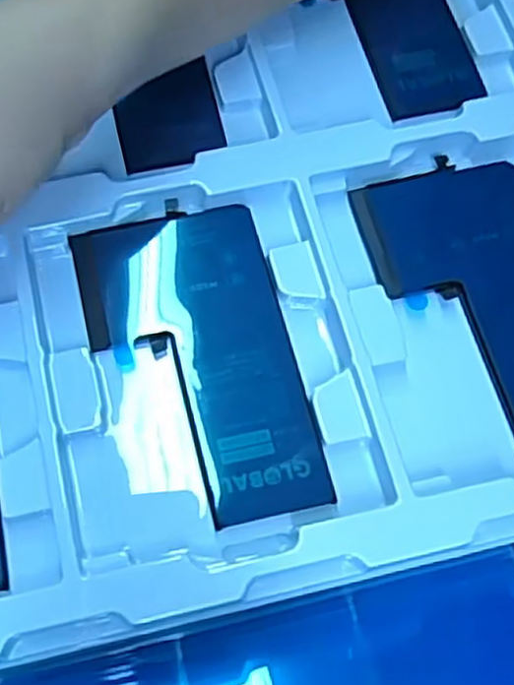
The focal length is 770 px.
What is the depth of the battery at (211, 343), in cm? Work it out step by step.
Edges: (155, 219), (237, 526)
Actual size ≈ 10.6 cm
Size in the image = sqrt((237 - 155)^2 + (526 - 219)^2) = 318 px
Depth = focal length * actual size / size in the image = 770 * 10.6 / 318 = 25.7 cm
